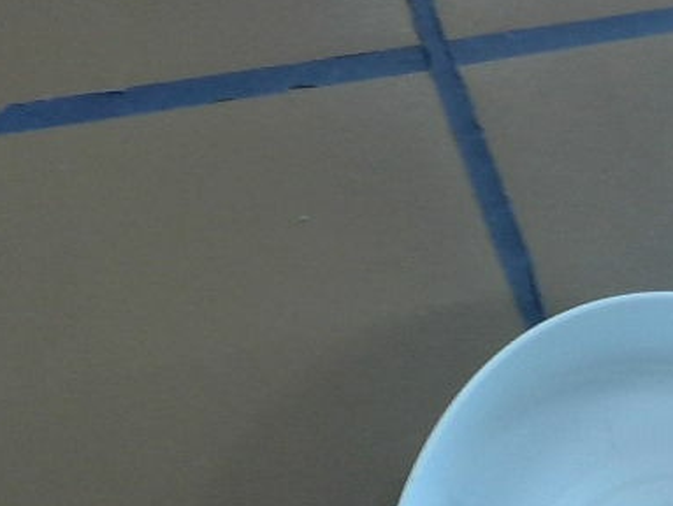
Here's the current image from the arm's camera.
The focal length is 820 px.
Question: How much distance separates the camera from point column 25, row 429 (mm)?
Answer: That's 201 mm.

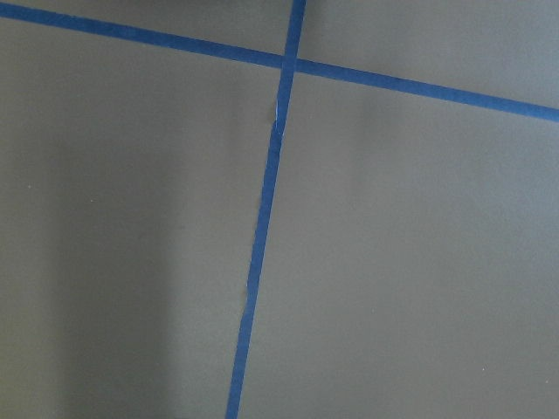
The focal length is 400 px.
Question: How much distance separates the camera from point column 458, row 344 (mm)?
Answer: That's 356 mm.

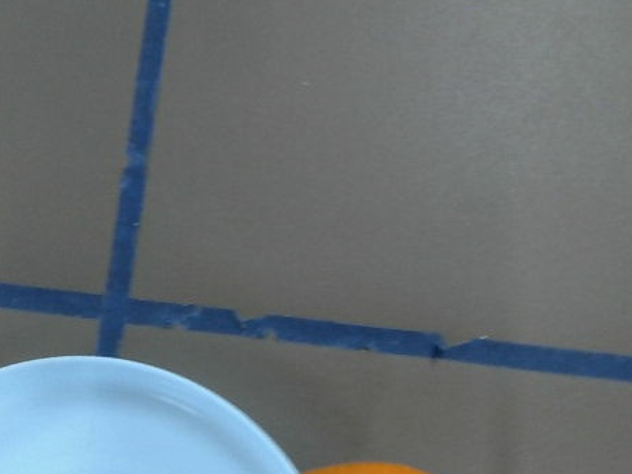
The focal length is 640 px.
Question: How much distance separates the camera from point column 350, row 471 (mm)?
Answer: That's 157 mm.

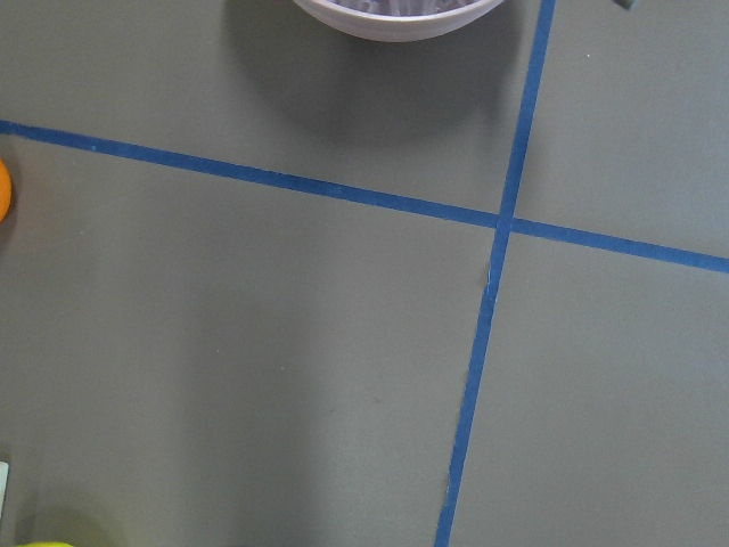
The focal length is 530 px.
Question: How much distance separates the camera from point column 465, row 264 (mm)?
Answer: That's 368 mm.

